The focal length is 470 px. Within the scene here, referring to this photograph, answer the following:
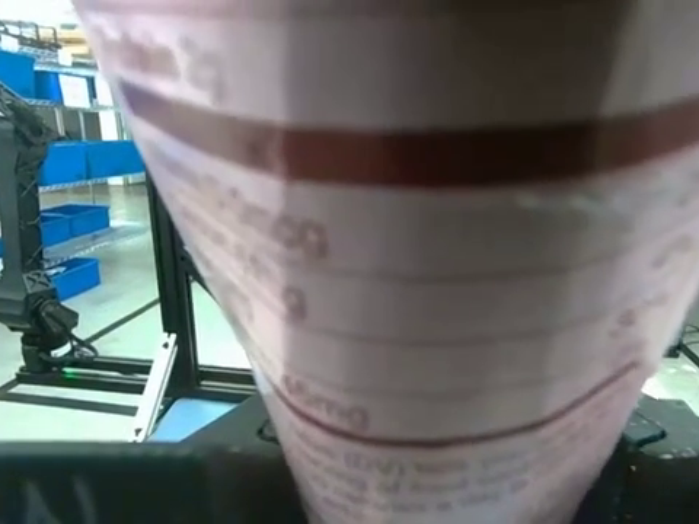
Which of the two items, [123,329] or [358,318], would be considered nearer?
[358,318]

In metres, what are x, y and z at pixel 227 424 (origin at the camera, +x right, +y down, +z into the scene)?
(-0.016, 0.021, 0.063)

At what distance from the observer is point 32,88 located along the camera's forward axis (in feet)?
10.75

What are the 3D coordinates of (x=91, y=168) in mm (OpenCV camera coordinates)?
(-2118, -773, 3987)

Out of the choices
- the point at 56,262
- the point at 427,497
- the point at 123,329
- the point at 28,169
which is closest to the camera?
the point at 427,497

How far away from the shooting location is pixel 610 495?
60mm

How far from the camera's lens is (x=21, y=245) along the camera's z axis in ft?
2.30

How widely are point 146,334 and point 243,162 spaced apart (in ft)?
10.82

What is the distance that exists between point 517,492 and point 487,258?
36 mm

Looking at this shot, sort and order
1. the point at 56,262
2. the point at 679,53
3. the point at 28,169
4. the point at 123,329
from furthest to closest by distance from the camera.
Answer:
1. the point at 56,262
2. the point at 123,329
3. the point at 28,169
4. the point at 679,53

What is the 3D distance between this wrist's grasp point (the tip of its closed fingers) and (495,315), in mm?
65

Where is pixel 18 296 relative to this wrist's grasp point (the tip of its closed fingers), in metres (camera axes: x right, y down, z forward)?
(-0.506, 0.032, 0.613)

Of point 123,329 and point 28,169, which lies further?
point 123,329

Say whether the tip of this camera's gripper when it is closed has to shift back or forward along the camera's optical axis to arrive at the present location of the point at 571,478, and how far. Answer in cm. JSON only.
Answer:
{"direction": "back", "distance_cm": 4.7}

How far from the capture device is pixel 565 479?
0.06 metres

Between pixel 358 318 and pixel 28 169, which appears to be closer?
pixel 358 318

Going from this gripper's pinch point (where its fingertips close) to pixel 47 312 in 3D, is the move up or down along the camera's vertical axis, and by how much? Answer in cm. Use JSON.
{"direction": "down", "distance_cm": 5.8}

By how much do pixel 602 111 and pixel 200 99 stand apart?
1.37 inches

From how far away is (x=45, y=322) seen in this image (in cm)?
73.9

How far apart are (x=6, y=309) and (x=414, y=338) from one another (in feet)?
2.81

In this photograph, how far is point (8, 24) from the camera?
10.590 ft

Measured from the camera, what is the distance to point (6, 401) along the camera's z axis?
2.18 meters

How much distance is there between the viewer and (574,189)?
1.56 inches

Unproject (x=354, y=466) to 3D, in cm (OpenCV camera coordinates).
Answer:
(0.1, 2.5, 5.7)

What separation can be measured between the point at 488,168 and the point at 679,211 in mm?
20

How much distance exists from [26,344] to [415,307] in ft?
2.90

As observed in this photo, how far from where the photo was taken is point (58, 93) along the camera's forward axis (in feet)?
11.44
